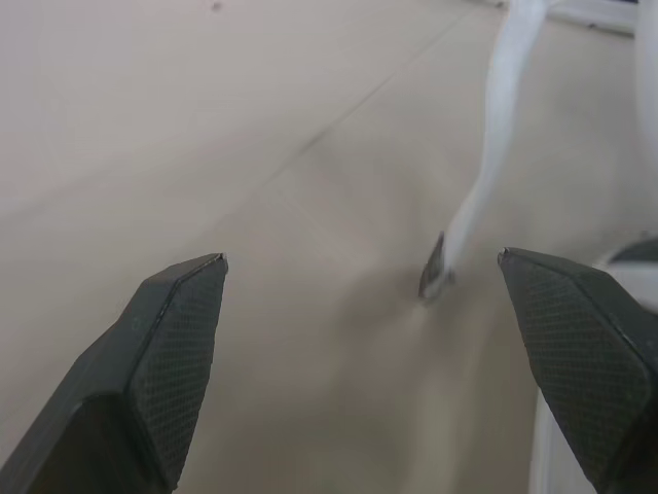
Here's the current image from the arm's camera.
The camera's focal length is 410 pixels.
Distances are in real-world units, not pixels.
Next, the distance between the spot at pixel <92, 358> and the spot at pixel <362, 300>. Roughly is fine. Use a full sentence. Measured point to point, the spot at pixel <92, 358> and the spot at pixel <362, 300> are 10 cm apart.
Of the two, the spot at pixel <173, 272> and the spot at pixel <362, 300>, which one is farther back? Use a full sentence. Seen from the camera, of the spot at pixel <173, 272> and the spot at pixel <362, 300> the further one is the spot at pixel <362, 300>.
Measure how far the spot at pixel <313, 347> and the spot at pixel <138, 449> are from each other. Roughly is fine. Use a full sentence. The actual distance between the spot at pixel <313, 347> and the spot at pixel <138, 449> is close to 8 cm.
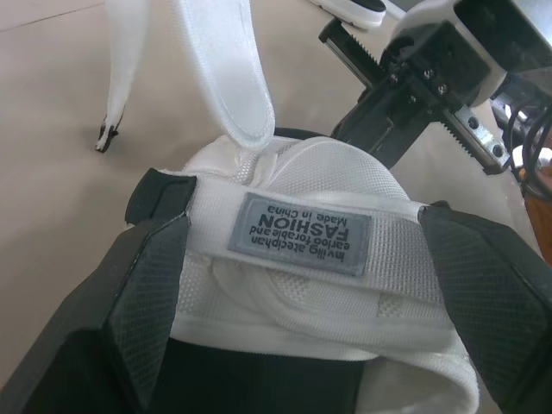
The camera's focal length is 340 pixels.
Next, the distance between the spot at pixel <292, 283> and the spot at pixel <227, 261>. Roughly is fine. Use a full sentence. Measured point to point, the spot at pixel <292, 283> and the spot at pixel <227, 261> are 2 cm apart.
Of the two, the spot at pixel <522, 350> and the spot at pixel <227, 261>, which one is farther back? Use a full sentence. Seen from the camera, of the spot at pixel <522, 350> and the spot at pixel <227, 261> the further one is the spot at pixel <227, 261>.
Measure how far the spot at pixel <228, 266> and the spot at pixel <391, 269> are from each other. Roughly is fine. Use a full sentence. The actual distance between the spot at pixel <228, 266> and the spot at pixel <391, 269> is close to 5 cm.
